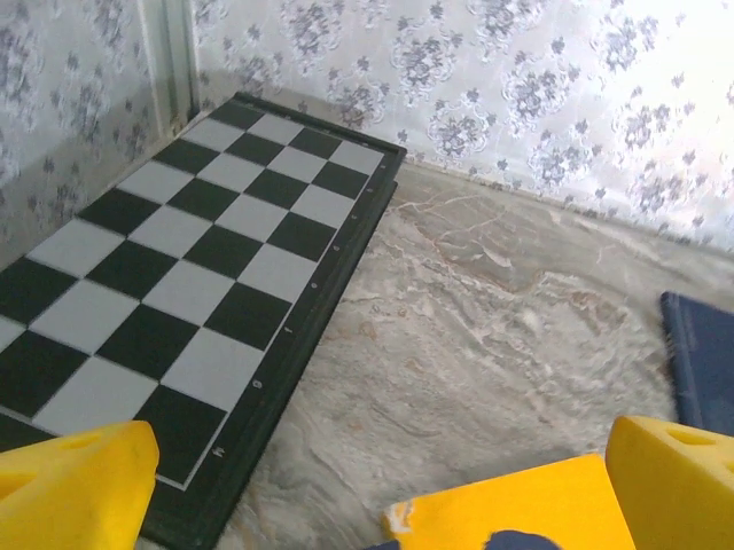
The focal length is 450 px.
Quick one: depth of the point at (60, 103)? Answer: 36 centimeters
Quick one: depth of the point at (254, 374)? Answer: 24 centimeters
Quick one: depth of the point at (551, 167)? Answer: 50 centimeters
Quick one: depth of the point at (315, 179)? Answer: 37 centimeters
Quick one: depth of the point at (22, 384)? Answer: 21 centimeters
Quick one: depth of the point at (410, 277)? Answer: 37 centimeters
